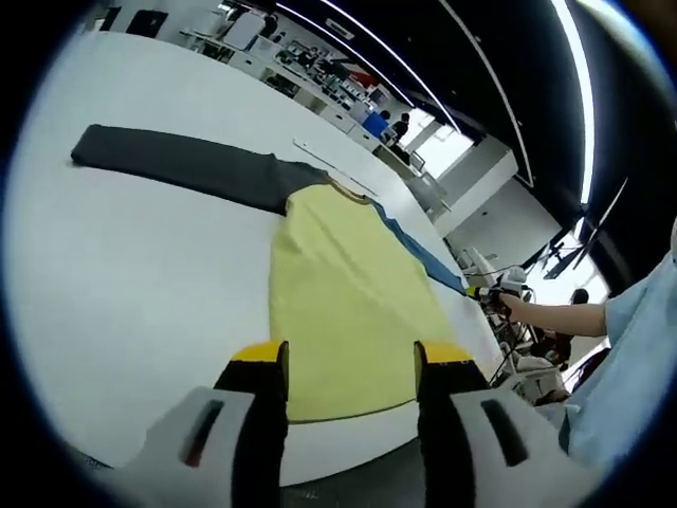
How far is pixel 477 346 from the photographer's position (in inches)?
17.71

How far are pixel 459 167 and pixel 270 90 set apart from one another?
4.419 metres

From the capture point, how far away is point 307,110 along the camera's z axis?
0.894 metres

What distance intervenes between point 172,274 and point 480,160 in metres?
4.940

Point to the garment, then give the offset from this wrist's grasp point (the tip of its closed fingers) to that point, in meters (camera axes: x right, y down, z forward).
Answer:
(339, 307), offset (-0.009, 0.015, 0.116)

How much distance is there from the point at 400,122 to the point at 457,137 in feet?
6.461

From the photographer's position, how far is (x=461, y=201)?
398.7 cm

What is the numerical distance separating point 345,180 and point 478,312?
0.596m

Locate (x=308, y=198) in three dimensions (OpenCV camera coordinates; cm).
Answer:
(-6.6, -7.9, 34.6)

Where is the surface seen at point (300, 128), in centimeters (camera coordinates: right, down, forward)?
(-15.1, -36.7, 60.8)

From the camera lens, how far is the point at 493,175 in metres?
3.632

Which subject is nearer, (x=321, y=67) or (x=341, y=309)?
(x=341, y=309)

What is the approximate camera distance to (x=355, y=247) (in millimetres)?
347

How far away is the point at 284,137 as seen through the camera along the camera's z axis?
46.8cm

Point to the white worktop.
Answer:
[127,265]

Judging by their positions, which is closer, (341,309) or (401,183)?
(341,309)

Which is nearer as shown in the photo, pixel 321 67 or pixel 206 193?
pixel 206 193

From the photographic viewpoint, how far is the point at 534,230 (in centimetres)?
363.1

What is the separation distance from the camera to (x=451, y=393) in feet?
0.202
